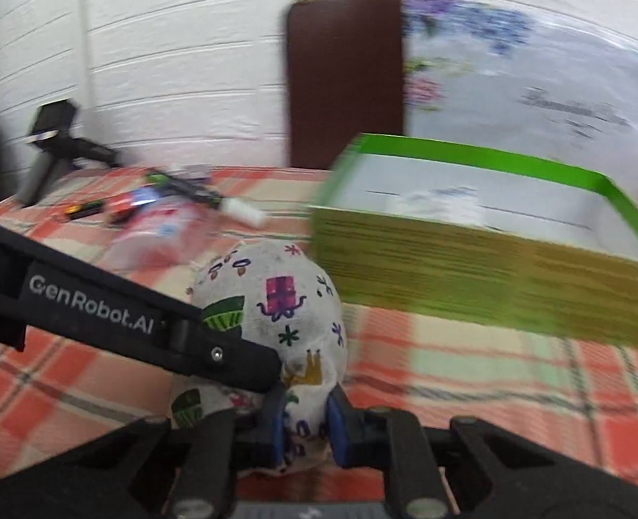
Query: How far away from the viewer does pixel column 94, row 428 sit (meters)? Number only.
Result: 0.172
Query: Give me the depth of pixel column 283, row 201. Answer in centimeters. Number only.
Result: 43.2
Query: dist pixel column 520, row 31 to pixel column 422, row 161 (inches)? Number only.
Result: 9.7
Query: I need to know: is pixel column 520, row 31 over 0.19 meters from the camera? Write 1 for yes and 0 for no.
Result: 1
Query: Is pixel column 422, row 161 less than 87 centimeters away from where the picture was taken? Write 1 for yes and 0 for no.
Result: 1
